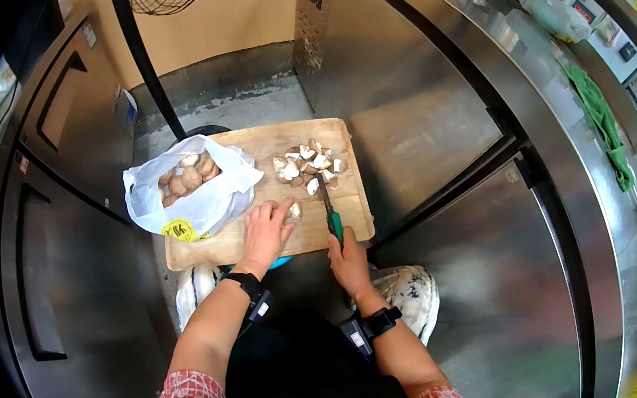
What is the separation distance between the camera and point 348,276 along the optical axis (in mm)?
381

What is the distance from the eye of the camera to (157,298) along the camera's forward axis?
746 mm

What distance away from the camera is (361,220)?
0.543m

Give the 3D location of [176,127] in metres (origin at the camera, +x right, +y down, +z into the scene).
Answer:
(-0.449, -0.225, 0.652)

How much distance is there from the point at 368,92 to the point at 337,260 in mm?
590

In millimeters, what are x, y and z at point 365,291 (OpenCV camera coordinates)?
(74, 148, 367)

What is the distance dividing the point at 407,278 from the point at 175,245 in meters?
0.495

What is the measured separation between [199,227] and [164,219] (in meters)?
0.082

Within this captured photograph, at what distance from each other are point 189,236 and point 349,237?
0.306 meters

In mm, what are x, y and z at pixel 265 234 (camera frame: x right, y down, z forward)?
(-102, 67, 457)

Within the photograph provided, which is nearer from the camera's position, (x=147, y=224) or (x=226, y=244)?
(x=147, y=224)

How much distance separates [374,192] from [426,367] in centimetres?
43.9

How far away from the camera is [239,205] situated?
1.633 ft

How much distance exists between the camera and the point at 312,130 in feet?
2.028

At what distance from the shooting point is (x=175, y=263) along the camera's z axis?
473mm

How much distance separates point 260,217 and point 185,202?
0.507 ft

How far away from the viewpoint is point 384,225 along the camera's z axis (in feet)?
2.085

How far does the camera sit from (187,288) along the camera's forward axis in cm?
35.8

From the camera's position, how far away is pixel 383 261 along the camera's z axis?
0.763 metres
